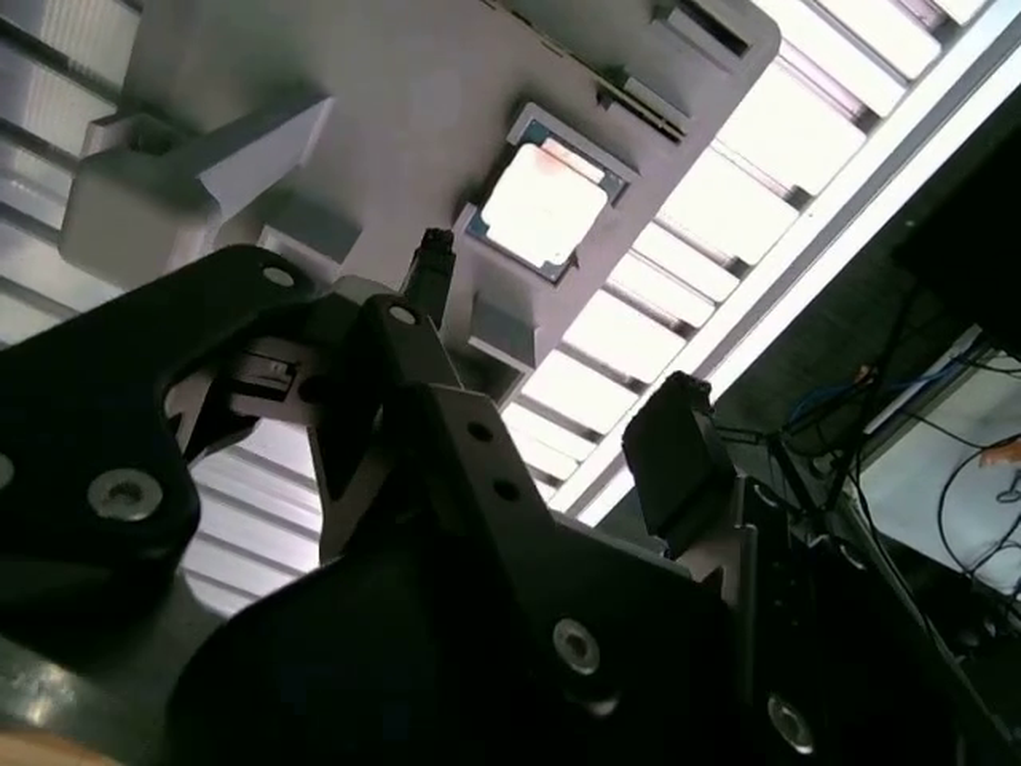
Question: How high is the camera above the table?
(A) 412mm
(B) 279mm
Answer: (B) 279mm

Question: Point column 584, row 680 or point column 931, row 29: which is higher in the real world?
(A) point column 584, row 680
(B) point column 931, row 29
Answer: (A) point column 584, row 680

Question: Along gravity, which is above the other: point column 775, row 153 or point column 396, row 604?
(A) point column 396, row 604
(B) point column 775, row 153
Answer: (A) point column 396, row 604

